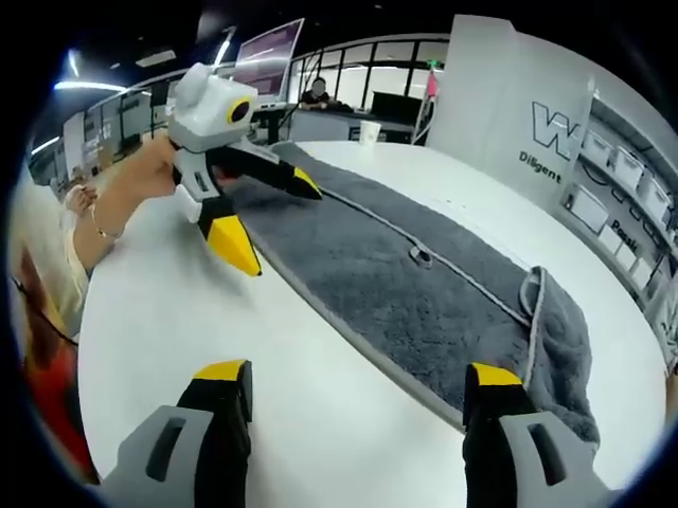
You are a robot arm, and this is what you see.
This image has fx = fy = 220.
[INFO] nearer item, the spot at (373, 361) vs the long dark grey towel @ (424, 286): spot at (373, 361)
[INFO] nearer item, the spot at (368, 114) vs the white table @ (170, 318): white table @ (170, 318)
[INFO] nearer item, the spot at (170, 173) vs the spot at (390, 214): spot at (170, 173)
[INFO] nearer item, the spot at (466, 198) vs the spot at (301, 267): spot at (301, 267)
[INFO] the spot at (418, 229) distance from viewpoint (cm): 28
